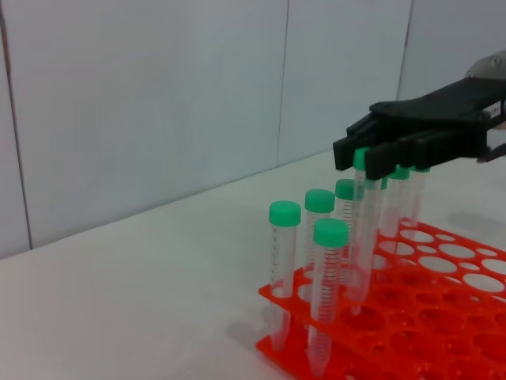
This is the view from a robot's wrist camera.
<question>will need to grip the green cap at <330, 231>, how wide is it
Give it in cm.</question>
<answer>Roughly 2.0 cm</answer>
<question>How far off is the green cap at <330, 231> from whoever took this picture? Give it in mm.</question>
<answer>Roughly 289 mm</answer>
